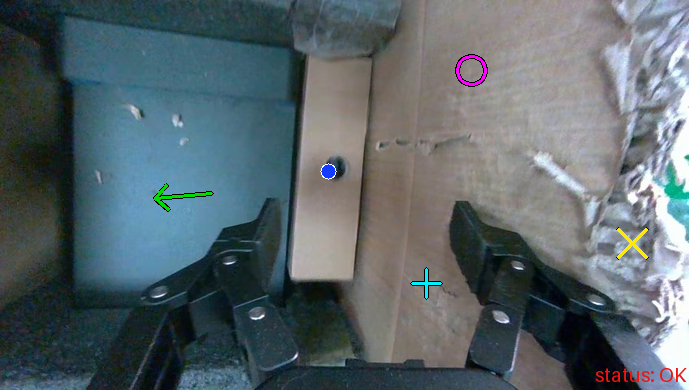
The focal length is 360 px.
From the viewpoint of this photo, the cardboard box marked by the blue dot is 27.0 centimetres away.
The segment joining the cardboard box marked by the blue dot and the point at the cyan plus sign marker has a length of 12.1 centimetres.
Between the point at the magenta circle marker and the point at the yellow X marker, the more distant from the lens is the point at the magenta circle marker.
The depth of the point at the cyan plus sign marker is 18.4 centimetres.
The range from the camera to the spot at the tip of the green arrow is 28.9 centimetres.
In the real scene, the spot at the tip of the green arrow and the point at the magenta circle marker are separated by 25.6 centimetres, point to point.
